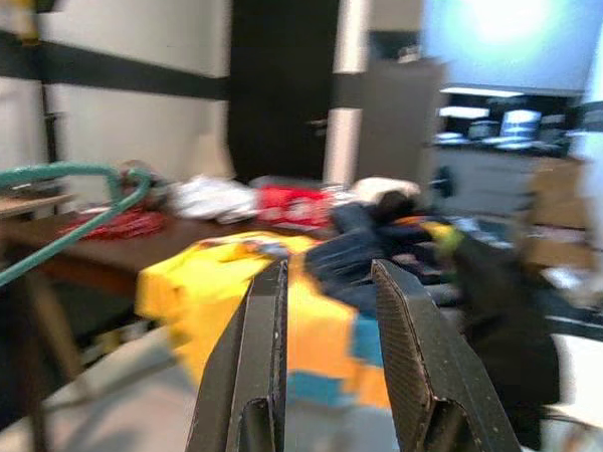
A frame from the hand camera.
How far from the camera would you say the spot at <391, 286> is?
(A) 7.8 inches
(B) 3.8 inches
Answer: B
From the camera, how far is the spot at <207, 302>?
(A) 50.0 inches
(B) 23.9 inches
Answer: B
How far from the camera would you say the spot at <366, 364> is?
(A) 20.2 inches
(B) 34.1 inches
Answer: A
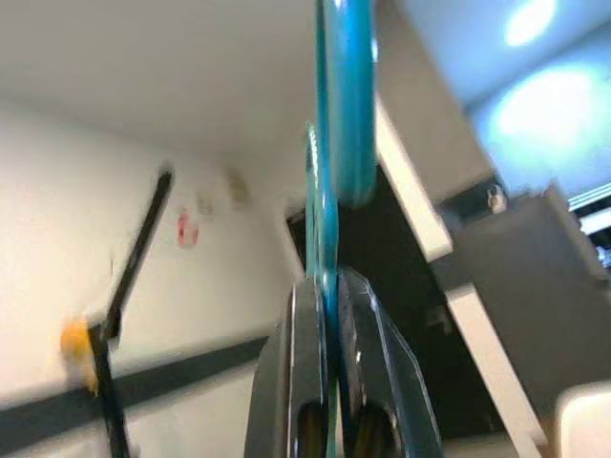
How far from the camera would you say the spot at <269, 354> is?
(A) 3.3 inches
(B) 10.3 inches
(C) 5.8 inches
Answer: A
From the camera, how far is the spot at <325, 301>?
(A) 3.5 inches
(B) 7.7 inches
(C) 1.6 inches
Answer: A
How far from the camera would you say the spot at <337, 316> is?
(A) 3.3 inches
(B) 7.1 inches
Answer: A
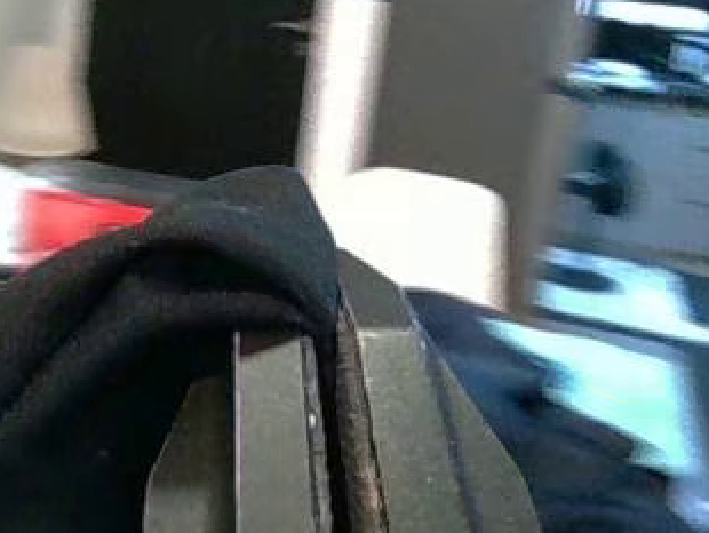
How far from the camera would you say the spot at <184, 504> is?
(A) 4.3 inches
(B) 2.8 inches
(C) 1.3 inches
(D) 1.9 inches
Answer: B
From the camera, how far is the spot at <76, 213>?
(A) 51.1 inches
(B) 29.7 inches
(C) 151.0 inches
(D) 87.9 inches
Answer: B
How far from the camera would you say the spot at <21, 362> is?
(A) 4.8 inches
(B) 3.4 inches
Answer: B
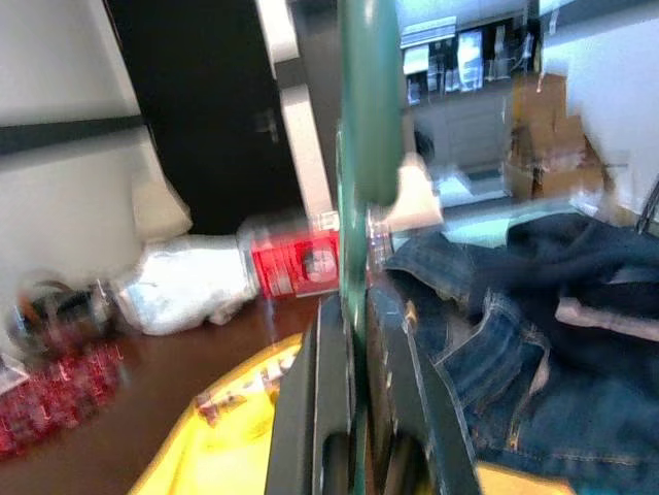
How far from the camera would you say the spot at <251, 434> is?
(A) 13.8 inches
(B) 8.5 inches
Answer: A
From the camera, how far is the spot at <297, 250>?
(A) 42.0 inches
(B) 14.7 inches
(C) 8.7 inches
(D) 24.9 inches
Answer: D
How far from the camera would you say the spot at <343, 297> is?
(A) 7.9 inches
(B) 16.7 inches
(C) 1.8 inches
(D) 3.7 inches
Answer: D
